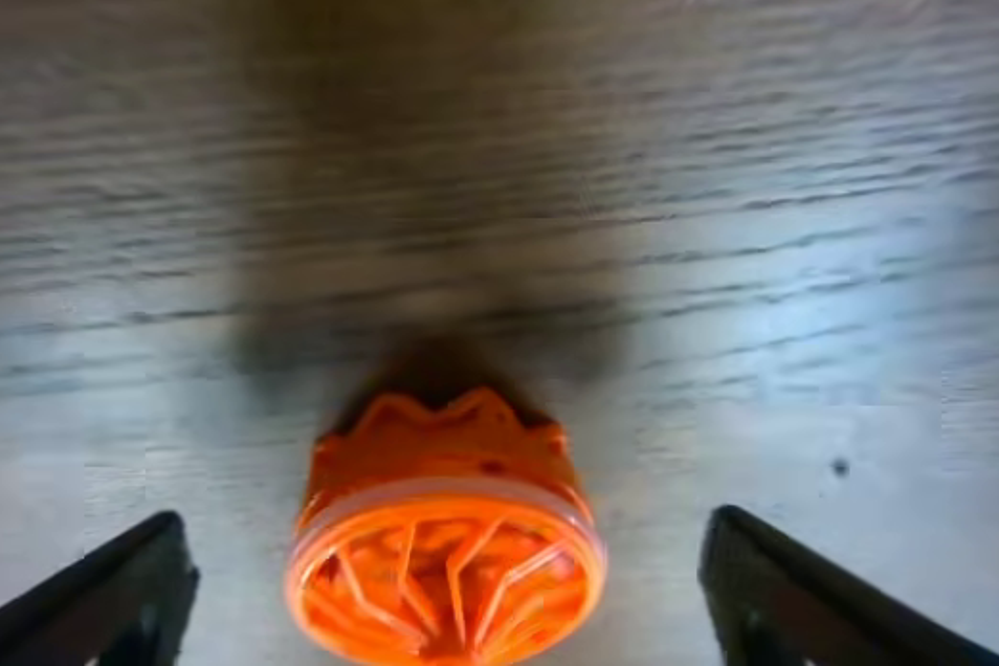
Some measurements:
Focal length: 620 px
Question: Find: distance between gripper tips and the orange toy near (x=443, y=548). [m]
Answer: about 0.006 m

